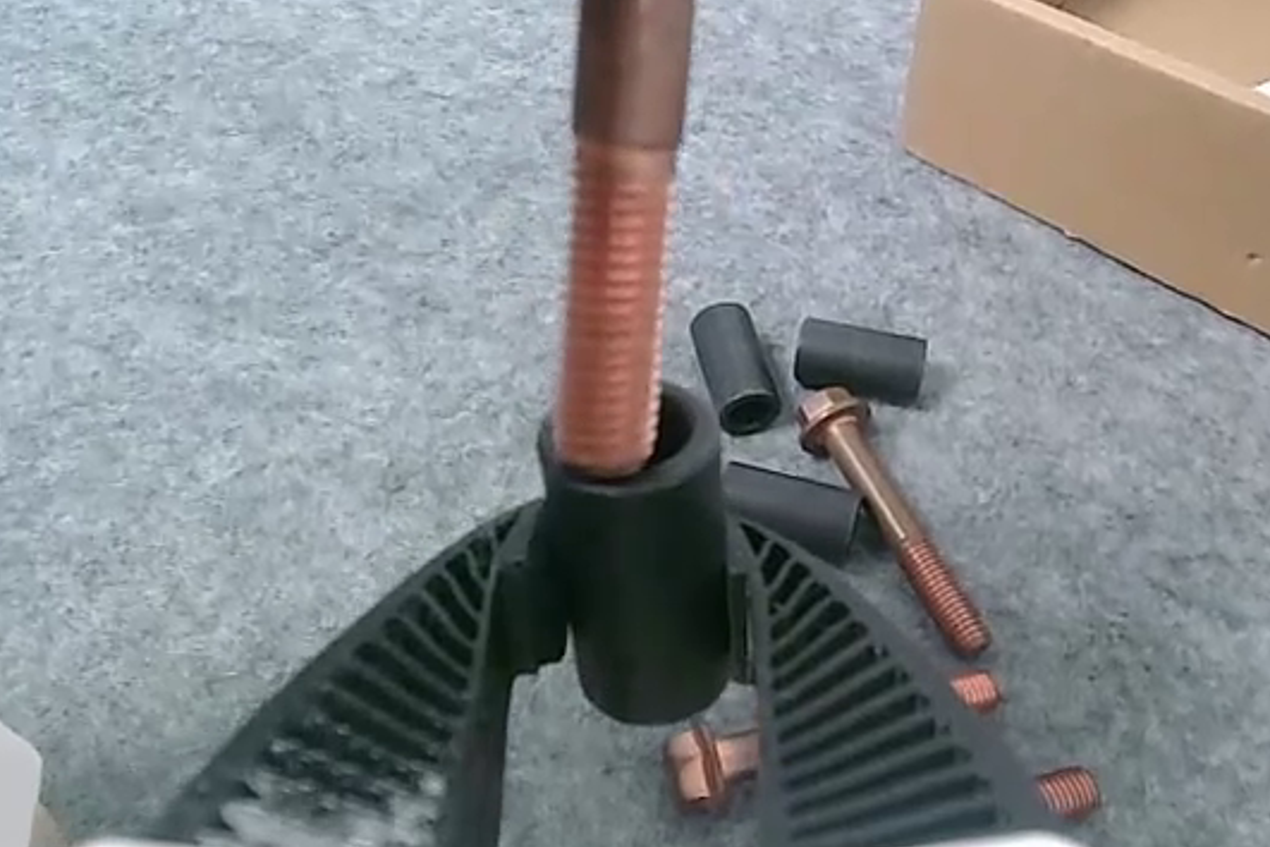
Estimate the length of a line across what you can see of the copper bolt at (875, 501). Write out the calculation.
Physical size ~ 7.3 cm
Edge pixels: (816, 393), (960, 655)
Size in pixels = sqrt((960 - 816)**2 + (655 - 393)**2) = 299 px
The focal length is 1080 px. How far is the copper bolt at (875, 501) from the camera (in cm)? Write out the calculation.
Depth = focal length * physical size / size in pixels = 1080 * 7.3 / 299 = 26.4 cm
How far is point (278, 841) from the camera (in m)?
0.079
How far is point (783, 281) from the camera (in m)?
0.329
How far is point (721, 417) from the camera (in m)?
0.284
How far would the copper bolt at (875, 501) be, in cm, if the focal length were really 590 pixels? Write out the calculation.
Depth = focal length * physical size / size in pixels = 590 * 7.3 / 299 = 14.4 cm
